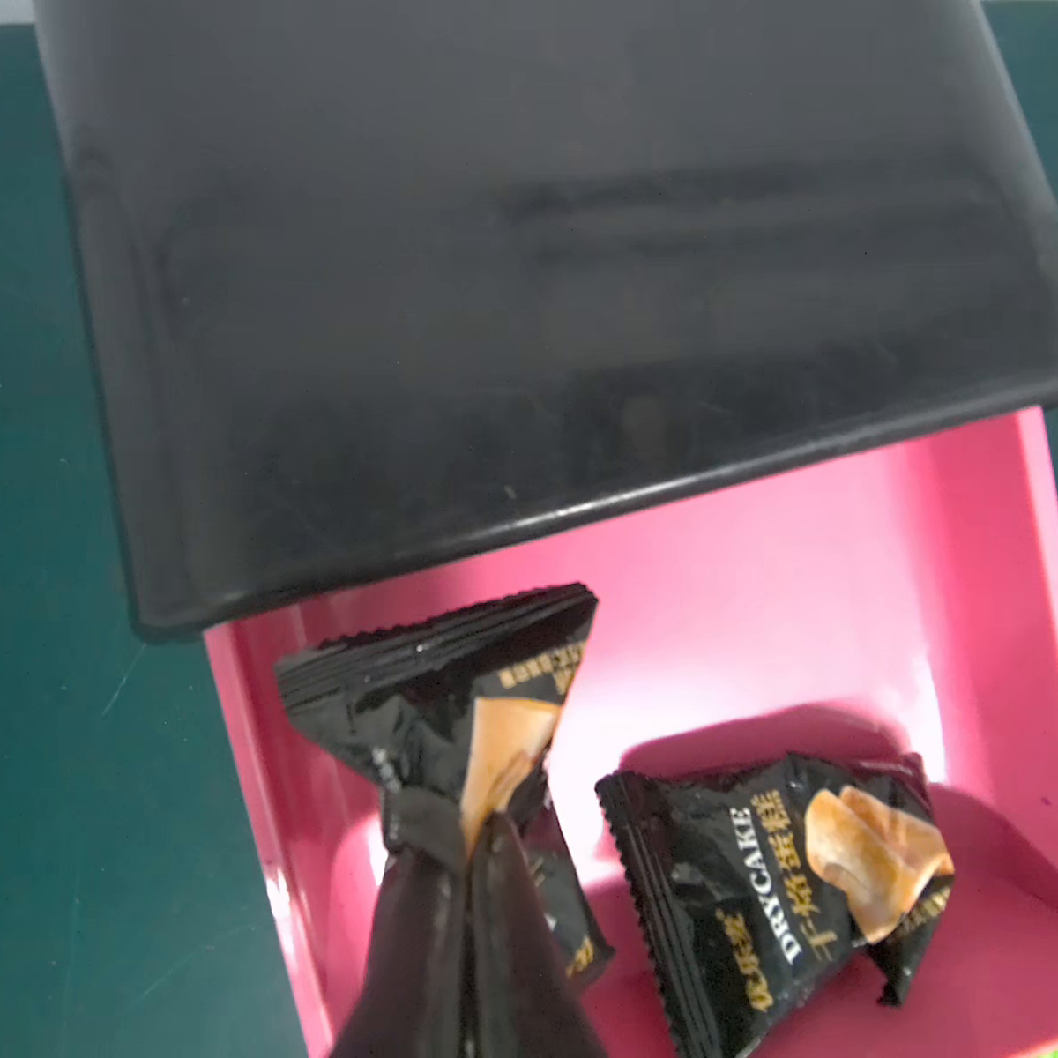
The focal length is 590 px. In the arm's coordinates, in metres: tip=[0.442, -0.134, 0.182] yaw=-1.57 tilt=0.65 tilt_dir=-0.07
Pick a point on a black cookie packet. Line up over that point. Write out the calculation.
Black cookie packet: pixel (440, 707)
Spot straight below the gripper: (454, 711)
Offset right in the image: about -0.006 m
Offset up in the image: about 0.022 m
Image right, in the arm's axes = (cos(yaw), sin(yaw)) = (cos(-1.57), sin(-1.57)) = (0.001, -1.000)
Image up, in the arm's axes = (-sin(yaw), cos(yaw)) = (1.000, 0.001)
Move = offset right * image right + offset up * image up = -0.006 * (0.001, -1.000) + 0.022 * (1.000, 0.001) = (0.022, 0.006) m
Goal = tip + move = (0.442, -0.134) + (0.022, 0.006) = (0.464, -0.128) m
Distance to move = sqrt(0.022^2 + 0.006^2) = 0.023 m
Lined up to begin with (within 0.02 m)? 0.023 >= 0.02, so no
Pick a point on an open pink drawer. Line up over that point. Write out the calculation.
Open pink drawer: pixel (828, 588)
Spot straight below the gripper: (454, 711)
Offset right in the image: about 0.107 m
Offset up in the image: about 0.044 m
Image right, in the arm's axes = (cos(yaw), sin(yaw)) = (cos(-1.57), sin(-1.57)) = (0.001, -1.000)
Image up, in the arm's axes = (-sin(yaw), cos(yaw)) = (1.000, 0.001)
Move = offset right * image right + offset up * image up = 0.107 * (0.001, -1.000) + 0.044 * (1.000, 0.001) = (0.044, -0.107) m
Goal = tip + move = (0.442, -0.134) + (0.044, -0.107) = (0.486, -0.241) m
Distance to move = sqrt(0.044^2 + (-0.107)^2) = 0.116 m
Lined up to begin with (within 0.02 m)? 0.116 >= 0.02, so no
